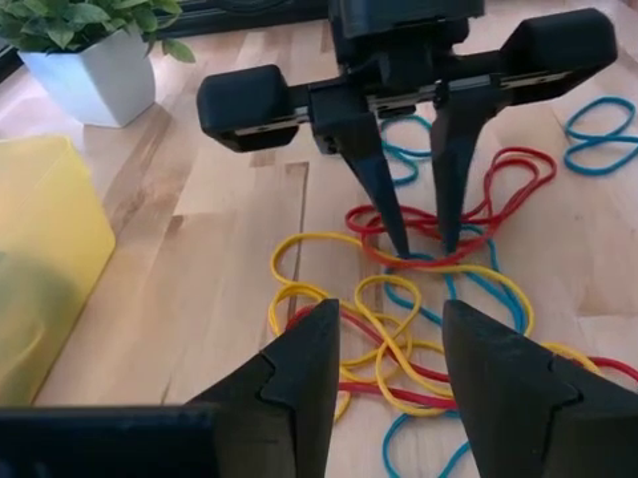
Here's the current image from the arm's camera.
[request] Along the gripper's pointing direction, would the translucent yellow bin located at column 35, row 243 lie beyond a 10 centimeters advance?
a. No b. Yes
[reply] a. No
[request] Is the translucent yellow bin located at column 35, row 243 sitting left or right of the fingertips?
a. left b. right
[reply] a. left
